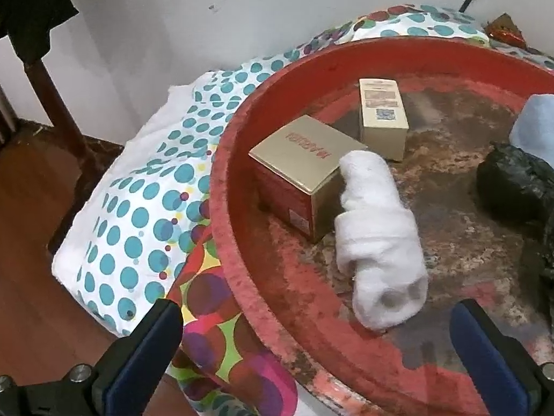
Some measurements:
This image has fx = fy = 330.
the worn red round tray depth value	17 centimeters
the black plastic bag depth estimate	14 centimeters
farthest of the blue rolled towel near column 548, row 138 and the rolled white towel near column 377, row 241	The blue rolled towel
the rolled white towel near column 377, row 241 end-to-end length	8 centimeters
